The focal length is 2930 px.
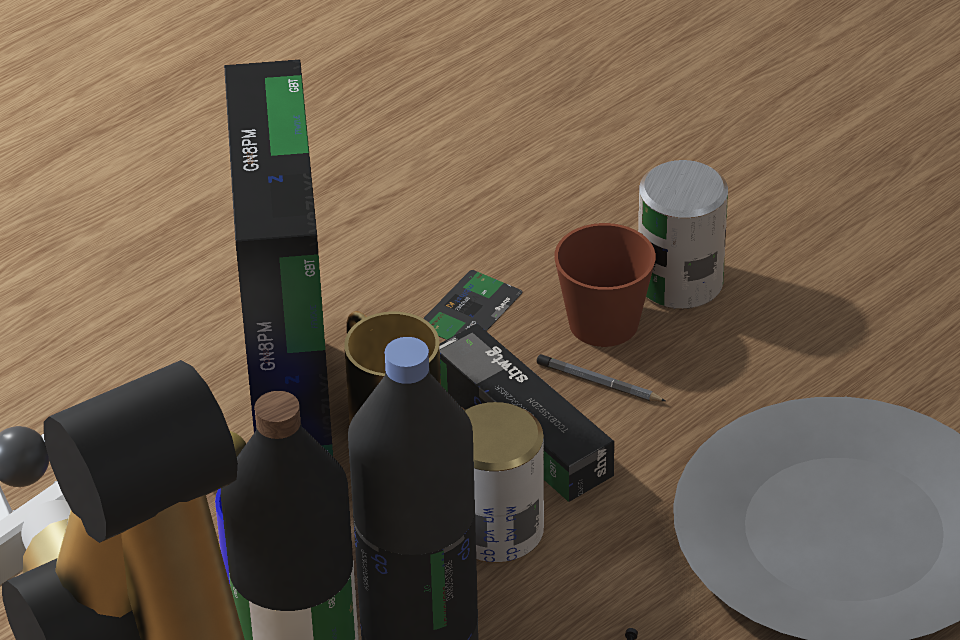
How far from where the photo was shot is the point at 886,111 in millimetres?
2691

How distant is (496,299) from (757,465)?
11.64 inches

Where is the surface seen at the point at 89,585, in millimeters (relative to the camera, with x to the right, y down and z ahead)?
(-240, 163, 1807)

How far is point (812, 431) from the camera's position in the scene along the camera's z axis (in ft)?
7.78

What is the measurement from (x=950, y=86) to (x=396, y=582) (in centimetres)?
88.6

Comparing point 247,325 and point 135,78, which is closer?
point 247,325

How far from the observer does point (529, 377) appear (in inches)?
93.66

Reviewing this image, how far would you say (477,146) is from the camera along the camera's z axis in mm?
2664

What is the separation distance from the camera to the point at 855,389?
242.1 cm

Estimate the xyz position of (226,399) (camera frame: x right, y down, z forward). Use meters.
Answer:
(-0.209, 0.066, 2.425)

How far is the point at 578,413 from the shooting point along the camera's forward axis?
234.7 centimetres

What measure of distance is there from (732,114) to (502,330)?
14.11 inches

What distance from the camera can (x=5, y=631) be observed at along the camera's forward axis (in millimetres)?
2241

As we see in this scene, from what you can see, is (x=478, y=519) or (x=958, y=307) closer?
(x=478, y=519)

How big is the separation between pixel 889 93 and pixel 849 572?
609 millimetres

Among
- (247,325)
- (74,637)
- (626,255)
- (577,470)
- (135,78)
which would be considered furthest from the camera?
(135,78)

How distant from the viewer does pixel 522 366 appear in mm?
2389
